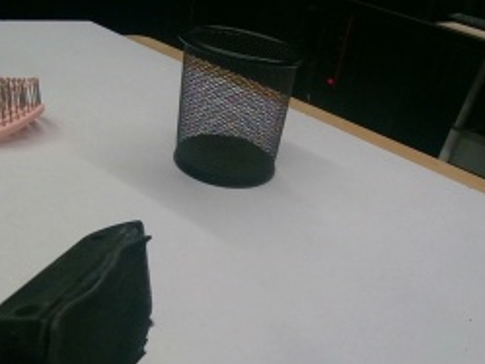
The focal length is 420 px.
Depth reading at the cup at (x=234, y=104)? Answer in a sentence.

The estimated depth of the cup at (x=234, y=104) from the camera is 28.8 cm.

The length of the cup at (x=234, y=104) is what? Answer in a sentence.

Based on the photo, the length of the cup at (x=234, y=104) is estimated at 12.4 cm.

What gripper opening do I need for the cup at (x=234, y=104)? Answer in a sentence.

The real-world width of the cup at (x=234, y=104) is close to 7.8 cm.

